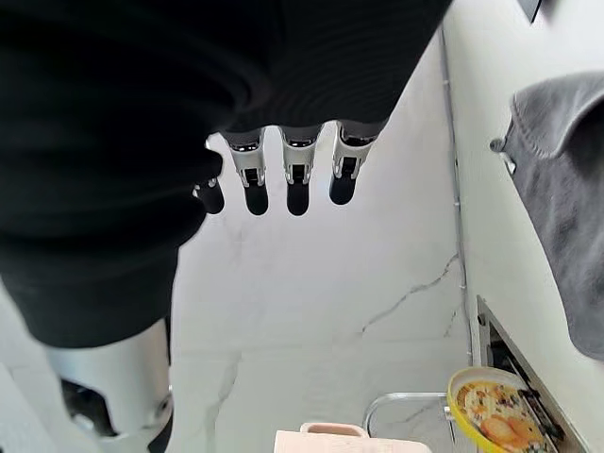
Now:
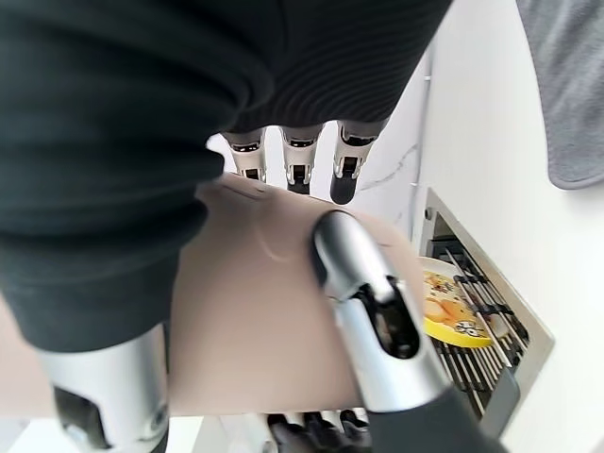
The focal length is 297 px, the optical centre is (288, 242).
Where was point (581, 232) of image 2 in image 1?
[602, 373]
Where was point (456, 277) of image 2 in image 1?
[519, 392]
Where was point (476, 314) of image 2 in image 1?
[544, 435]
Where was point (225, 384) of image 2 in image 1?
out of view
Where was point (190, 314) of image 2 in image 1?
out of view
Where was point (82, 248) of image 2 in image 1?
on the gripper
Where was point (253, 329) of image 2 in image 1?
out of view
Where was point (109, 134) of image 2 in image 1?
on the gripper
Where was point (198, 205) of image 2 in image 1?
on the gripper
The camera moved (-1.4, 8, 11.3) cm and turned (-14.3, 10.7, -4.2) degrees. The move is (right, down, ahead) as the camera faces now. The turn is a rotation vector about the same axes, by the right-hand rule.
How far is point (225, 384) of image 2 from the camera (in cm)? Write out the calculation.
Same point in image 1: out of view, so can't triangulate
Depth ≈ 11.4 cm
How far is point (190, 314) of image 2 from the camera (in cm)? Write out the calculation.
Same point in image 1: out of view, so can't triangulate
Depth ≈ 10.8 cm
